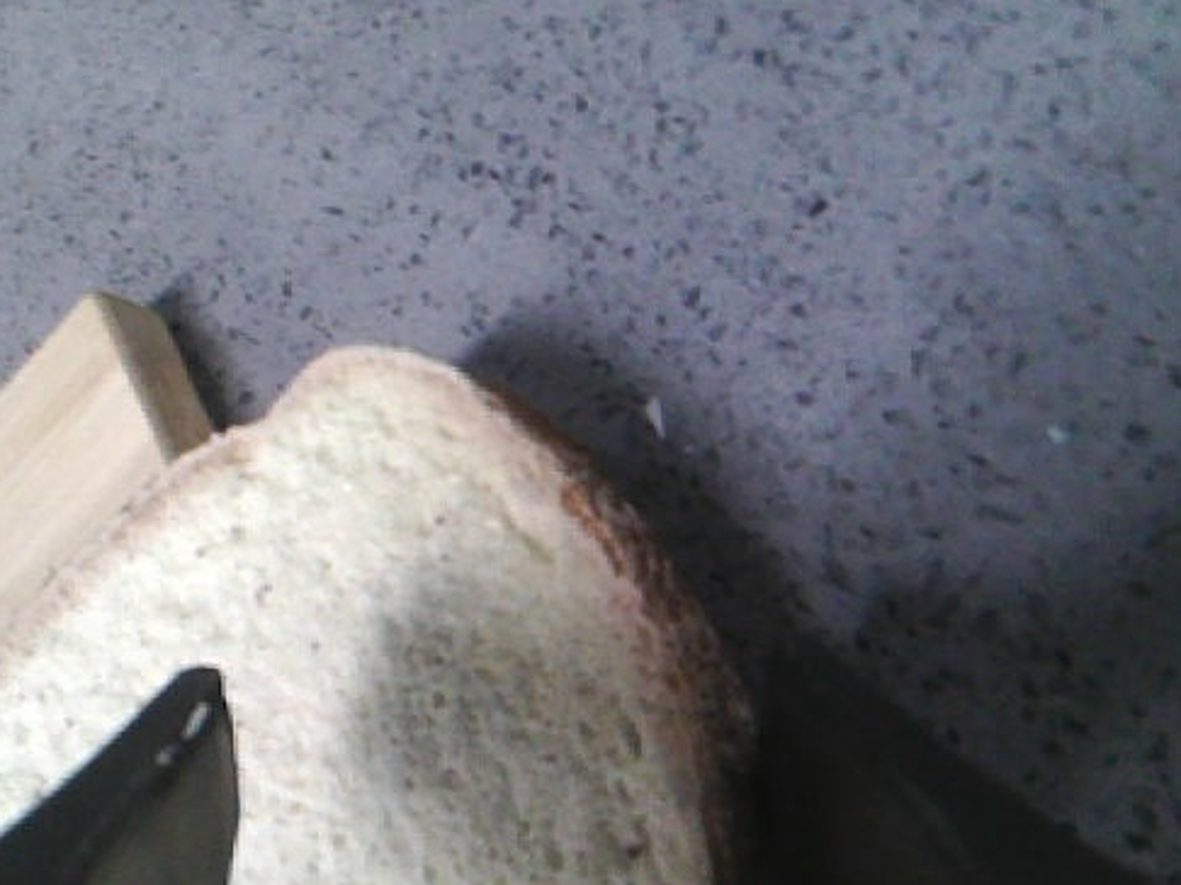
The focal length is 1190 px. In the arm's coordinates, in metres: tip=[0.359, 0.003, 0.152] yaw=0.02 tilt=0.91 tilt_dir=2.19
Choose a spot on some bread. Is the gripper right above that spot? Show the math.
Bread: at (487, 711)
Going straight down, the gripper lands at: (582, 750)
Error right in the image ≈ -0.012 m
Error up in the image ≈ 0.004 m
Image right, in the arm's axes = (cos(yaw), sin(yaw)) = (cos(0.02), sin(0.02)) = (1.000, 0.020)
Image up, in the arm's axes = (-sin(yaw), cos(yaw)) = (-0.020, 1.000)
Move = error right × image right + error up × image up = -0.012 × (1.000, 0.020) + 0.004 × (-0.020, 1.000) = (-0.012, 0.004) m
Goal = tip + move = (0.359, 0.003) + (-0.012, 0.004) = (0.347, 0.007) m
Length of the move = √((-0.012)² + 0.004²) = 0.013 m
Lined up (within 0.02 m)? 0.013 < 0.02, so yes
